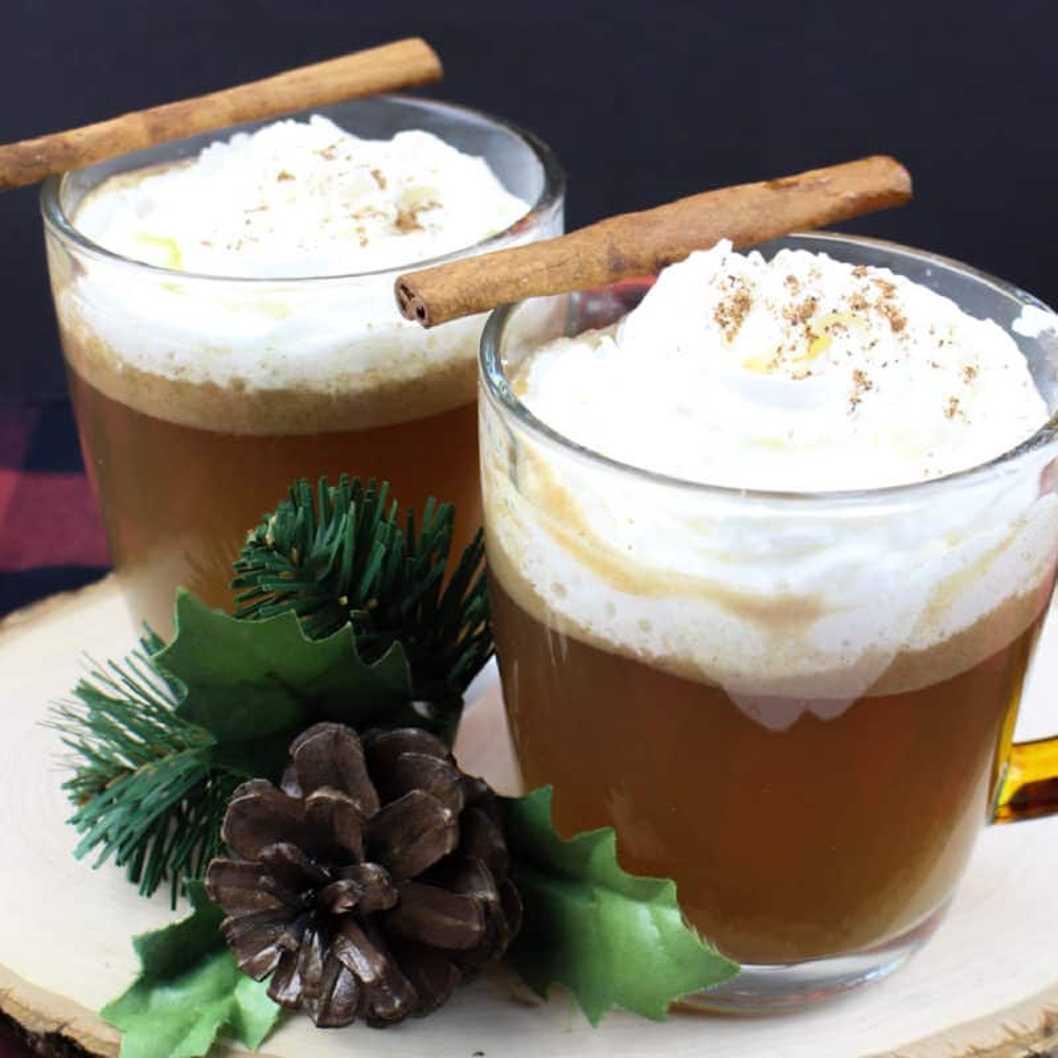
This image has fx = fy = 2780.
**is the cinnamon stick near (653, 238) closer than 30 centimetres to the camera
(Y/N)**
N

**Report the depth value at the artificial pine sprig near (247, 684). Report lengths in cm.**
About 41.3 centimetres from the camera.

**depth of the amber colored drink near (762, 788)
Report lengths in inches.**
About 15.6 inches.

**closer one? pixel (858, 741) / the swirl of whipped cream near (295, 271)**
Pixel (858, 741) is closest.

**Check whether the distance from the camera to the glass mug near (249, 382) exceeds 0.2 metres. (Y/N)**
Y

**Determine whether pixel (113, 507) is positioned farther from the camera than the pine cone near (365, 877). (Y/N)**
Y

